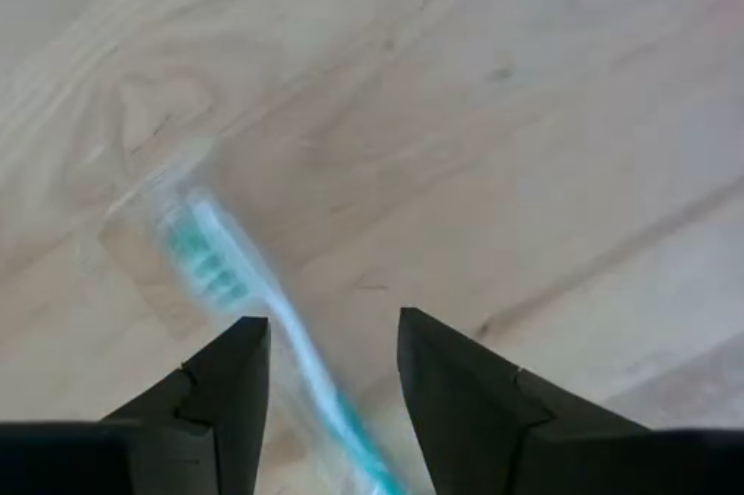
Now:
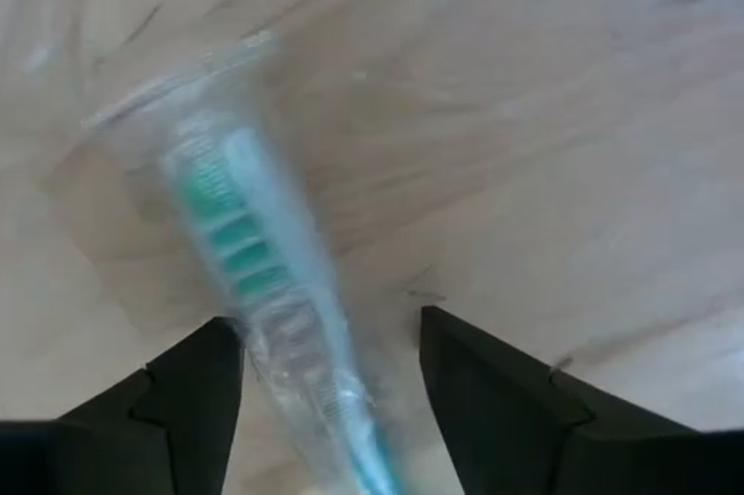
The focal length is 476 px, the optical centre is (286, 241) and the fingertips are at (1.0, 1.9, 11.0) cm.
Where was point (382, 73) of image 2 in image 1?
[320, 141]
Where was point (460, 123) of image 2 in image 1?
[377, 167]
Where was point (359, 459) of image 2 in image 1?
[332, 423]
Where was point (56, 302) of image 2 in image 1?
[111, 318]
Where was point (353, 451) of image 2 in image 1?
[326, 418]
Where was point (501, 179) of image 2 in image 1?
[412, 200]
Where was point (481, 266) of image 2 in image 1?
[409, 262]
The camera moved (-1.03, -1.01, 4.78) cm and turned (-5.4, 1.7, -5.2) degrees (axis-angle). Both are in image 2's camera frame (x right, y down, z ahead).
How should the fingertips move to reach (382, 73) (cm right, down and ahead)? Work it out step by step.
Same point in image 1: (320, 141)
Lens distortion: small
Corrected for the turn = (320, 141) rotated by (5.4, -1.7, 5.2) degrees = (318, 96)
Shift in x = 318 − 382 = -64 px
Pixels from centre = 318 − 286 = 32 px
Depth = (focal length × move right − pixels from centre × move ahead) ÷ shift = (476 × (-1.03) − 32 × 4.78) ÷ (-64) = (-490.28 − 152.96) ÷ (-64) = -643.24 ÷ (-64) = 10.1 cm
Right of the camera = (x − centre x) × depth ÷ focal length = (382 − 286) × 10.1 ÷ 476 = 2.0 cm
Down from the camera = (y − centre y) × depth ÷ focal length = (73 − 241) × 10.1 ÷ 476 = -3.6 cm
From the fingertips = (right, down, depth) − fingertips = (2.0, -3.6, 10.1) − (1.0, 1.9, 11.0) = (1.0, -5.5, -0.9) cm
Between the fingers? no
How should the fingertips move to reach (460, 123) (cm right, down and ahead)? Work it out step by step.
Same point in image 1: (377, 167)
Lens distortion: small
Corrected for the turn = (377, 167) rotated by (5.4, -1.7, 5.2) degrees = (372, 129)
Shift in x = 372 − 460 = -88 px
Pixels from centre = 372 − 286 = 86 px
Depth = (focal length × move right − pixels from centre × move ahead) ÷ shift = (476 × (-1.03) − 86 × 4.78) ÷ (-88) = (-490.28 − 411.08) ÷ (-88) = -901.36 ÷ (-88) = 10.2 cm
Right of the camera = (x − centre x) × depth ÷ focal length = (460 − 286) × 10.2 ÷ 476 = 3.7 cm
Down from the camera = (y − centre y) × depth ÷ focal length = (123 − 241) × 10.2 ÷ 476 = -2.5 cm
From the fingertips = (right, down, depth) − fingertips = (3.7, -2.5, 10.2) − (1.0, 1.9, 11.0) = (2.7, -4.4, -0.8) cm
Between the fingers? no
